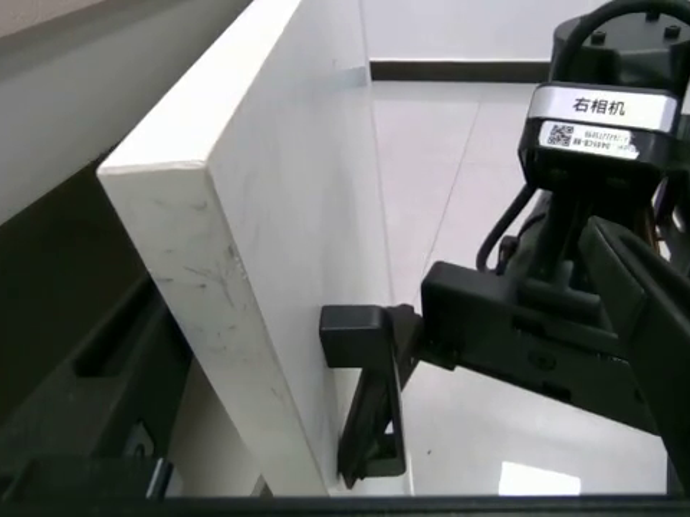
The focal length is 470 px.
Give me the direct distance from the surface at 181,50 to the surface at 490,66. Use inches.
approx. 50.6 inches

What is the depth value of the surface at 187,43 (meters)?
approx. 0.293 meters

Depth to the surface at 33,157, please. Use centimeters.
approx. 20.8 centimeters

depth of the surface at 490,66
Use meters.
approx. 1.374 meters

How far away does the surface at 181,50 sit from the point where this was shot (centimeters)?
approx. 29.0 centimeters

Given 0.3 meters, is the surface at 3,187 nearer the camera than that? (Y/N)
Y

